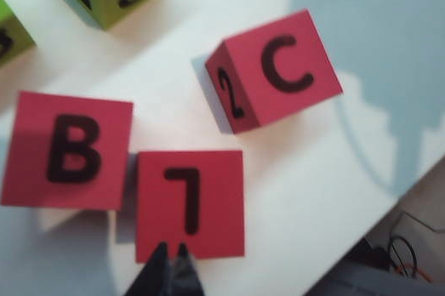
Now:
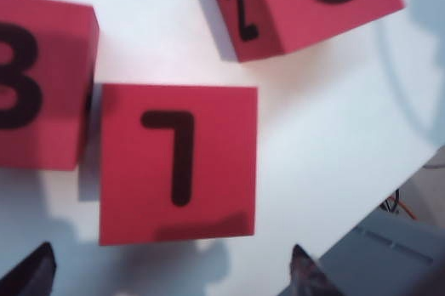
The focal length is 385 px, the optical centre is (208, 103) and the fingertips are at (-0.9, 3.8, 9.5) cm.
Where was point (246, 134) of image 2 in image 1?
[236, 183]
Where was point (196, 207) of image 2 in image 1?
[202, 235]
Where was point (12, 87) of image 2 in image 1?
[82, 155]
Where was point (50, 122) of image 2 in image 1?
[106, 177]
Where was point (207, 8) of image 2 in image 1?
[209, 97]
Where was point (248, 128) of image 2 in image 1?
[237, 177]
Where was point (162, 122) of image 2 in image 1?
[178, 176]
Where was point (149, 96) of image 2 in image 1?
[168, 159]
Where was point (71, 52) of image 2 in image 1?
[120, 132]
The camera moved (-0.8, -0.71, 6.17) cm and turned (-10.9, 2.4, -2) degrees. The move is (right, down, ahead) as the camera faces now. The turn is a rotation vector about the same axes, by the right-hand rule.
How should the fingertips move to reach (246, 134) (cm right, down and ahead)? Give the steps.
Match in image 1: (236, 183)
Lens distortion: small
With the camera's turn undone = (236, 183) rotated by (10.9, -2.4, 2) degrees = (218, 109)
Disparity in x = 218 − 246 = -28 px
Pixels from centre = 218 − 208 = 10 px
Depth = (focal length × move right − pixels from centre × move ahead) / disparity = (385 × (-0.8) − 10 × 6.17) / (-28) = (-308 − 61.7) / (-28) = -369.7 / (-28) = 13.2 cm
Right of the camera = (x − centre x) × depth / focal length = (246 − 208) × 13.2 / 385 = 1.3 cm
Down from the camera = (y − centre y) × depth / focal length = (134 − 103) × 13.2 / 385 = 1.1 cm
Offset = (right, down, depth) − fingertips = (1.3, 1.1, 13.2) − (-0.9, 3.8, 9.5) = (2.2, -2.7, 3.7) cm
Between the fingers? no
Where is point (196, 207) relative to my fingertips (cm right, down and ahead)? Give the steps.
Match in image 1: (202, 235)
Lens distortion: small
With the camera's turn undone = (202, 235) rotated by (10.9, -2.4, 2) degrees = (183, 157)
Disparity in y = 157 − 207 = -50 px
Pixels from centre = 157 − 103 = 54 px
Depth = (focal length × move down − pixels from centre × move ahead) / disparity = (385 × (-0.71) − 54 × 6.17) / (-50) = (-273.35 − 333.18) / (-50) = -606.53 / (-50) = 12.1 cm
Right of the camera = (x − centre x) × depth / focal length = (196 − 208) × 12.1 / 385 = -0.4 cm
Down from the camera = (y − centre y) × depth / focal length = (207 − 103) × 12.1 / 385 = 3.3 cm
Offset = (right, down, depth) − fingertips = (-0.4, 3.3, 12.1) − (-0.9, 3.8, 9.5) = (0.5, -0.5, 2.6) cm
Between the fingers? no
